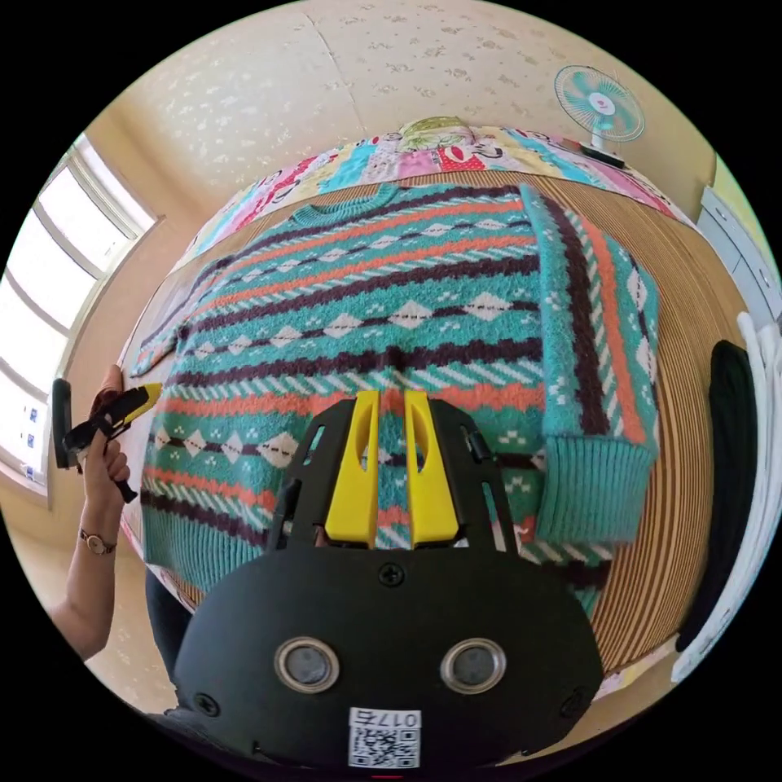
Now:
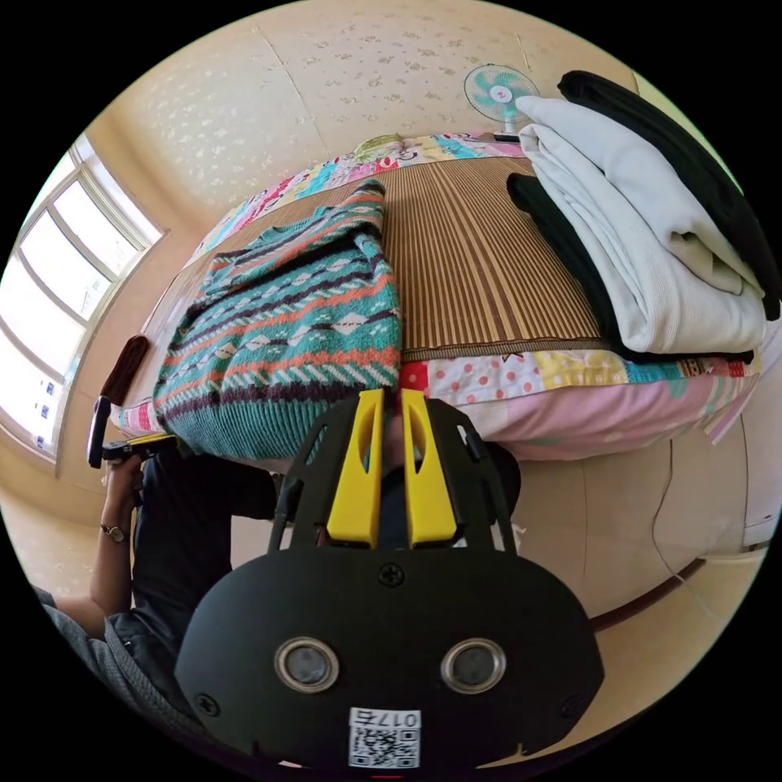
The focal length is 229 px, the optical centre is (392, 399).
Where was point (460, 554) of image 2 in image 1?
on the gripper
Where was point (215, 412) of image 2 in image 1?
hidden
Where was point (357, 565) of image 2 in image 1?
on the gripper
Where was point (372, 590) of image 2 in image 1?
on the gripper
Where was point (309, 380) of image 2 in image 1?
hidden
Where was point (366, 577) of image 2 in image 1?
on the gripper
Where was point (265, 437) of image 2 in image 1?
hidden
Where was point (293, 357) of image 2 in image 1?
hidden
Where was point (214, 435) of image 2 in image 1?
hidden
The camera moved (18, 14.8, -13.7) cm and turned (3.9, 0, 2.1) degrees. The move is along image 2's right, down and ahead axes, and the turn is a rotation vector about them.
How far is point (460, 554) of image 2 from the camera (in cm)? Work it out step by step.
Same point in image 1: it moves with the camera, so can't triangulate
Estimated depth ≈ 4.8 cm
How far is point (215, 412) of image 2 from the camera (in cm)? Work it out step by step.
Same point in image 1: hidden, so can't triangulate
Estimated depth ≈ 29.9 cm
